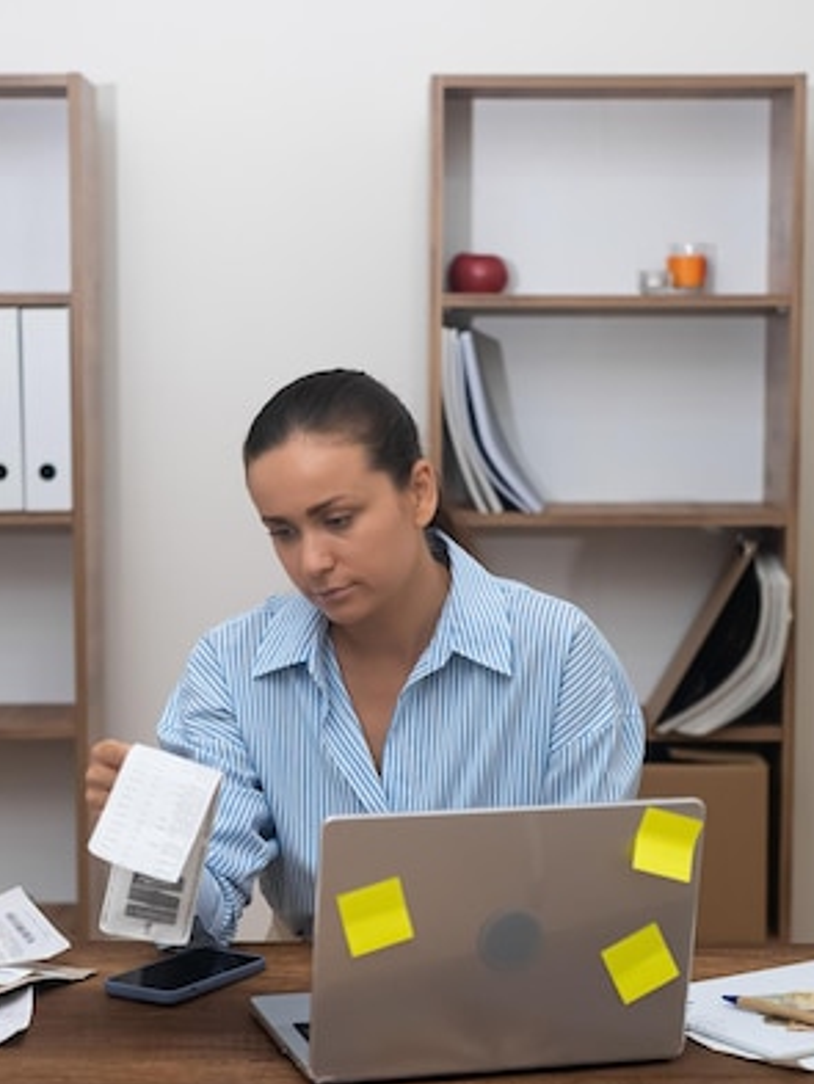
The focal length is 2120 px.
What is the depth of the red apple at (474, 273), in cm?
393.0
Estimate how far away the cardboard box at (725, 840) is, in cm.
385.5
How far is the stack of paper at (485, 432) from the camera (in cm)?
388.7
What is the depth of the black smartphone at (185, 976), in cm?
215.8
